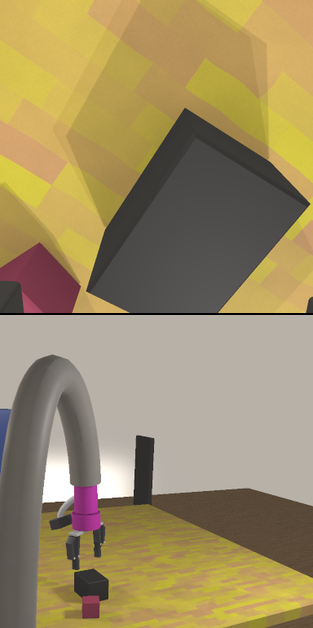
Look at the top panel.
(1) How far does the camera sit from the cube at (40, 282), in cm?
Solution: It's about 15.9 cm away.
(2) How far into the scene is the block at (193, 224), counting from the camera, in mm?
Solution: 118 mm.
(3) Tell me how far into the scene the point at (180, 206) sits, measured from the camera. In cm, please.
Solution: Maybe 11.5 cm.
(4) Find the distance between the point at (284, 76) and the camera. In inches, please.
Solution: 5.8 in or so.
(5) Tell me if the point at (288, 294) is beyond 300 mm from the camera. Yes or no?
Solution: no
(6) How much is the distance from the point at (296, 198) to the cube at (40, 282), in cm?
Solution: Estimated: 12.3 cm.
